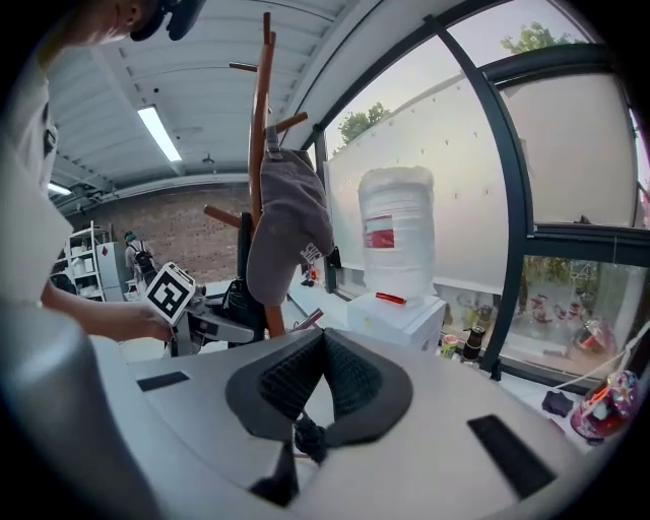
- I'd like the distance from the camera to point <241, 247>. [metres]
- 0.238 m
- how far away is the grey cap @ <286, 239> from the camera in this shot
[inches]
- 8.0 in
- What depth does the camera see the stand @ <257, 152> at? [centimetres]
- 21.5 cm
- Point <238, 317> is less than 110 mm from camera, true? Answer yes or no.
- no
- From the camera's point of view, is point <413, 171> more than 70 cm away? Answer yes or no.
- no
